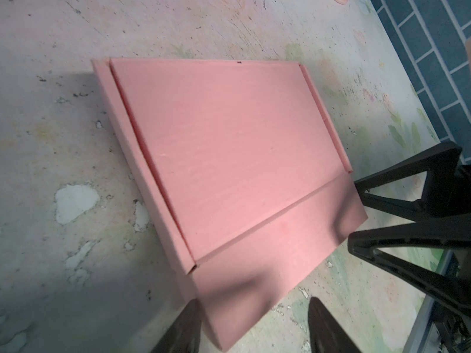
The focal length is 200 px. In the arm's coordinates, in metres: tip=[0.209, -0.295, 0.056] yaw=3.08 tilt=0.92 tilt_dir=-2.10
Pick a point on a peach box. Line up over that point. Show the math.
Peach box: pixel (226, 133)
Where the gripper would land: (242, 305)
Gap right in the picture ≈ -0.013 m
Gap up in the picture ≈ 0.090 m
Picture right, in the arm's axes = (cos(yaw), sin(yaw)) = (cos(3.08), sin(3.08)) = (-0.998, 0.062)
Picture up, in the arm's axes = (-sin(yaw), cos(yaw)) = (-0.062, -0.998)
Move = gap right * picture right + gap up * picture up = -0.013 * (-0.998, 0.062) + 0.090 * (-0.062, -0.998) = (0.007, -0.091) m
New position = tip + move = (0.209, -0.295) + (0.007, -0.091) = (0.216, -0.386) m
Distance to move = sqrt(0.007^2 + (-0.091)^2) = 0.091 m
Lined up to begin with (within 0.02 m)? 0.091 >= 0.02, so no
